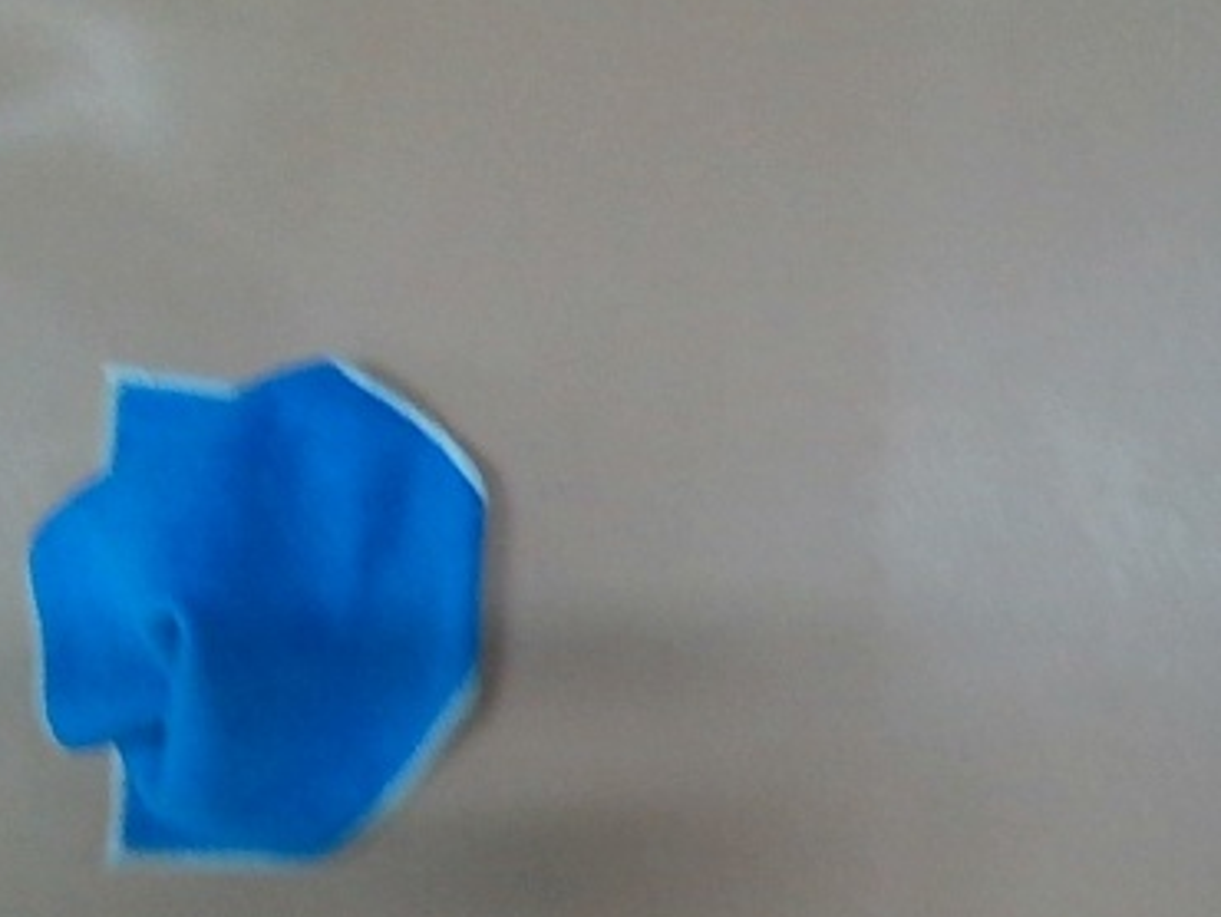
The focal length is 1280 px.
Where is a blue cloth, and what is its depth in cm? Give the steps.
Location: (259, 592)
Edge pixels: (248, 388), (278, 859)
Apparent size = √((278 − 248)² + (859 − 388)²) = 472 px
Physical size ≈ 17.7 cm
Distance = focal length × physical size ÷ apparent size = 1280 × 17.7 ÷ 472 = 48.0 cm
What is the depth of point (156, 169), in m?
0.49
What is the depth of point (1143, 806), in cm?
46.5
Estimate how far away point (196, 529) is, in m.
0.43
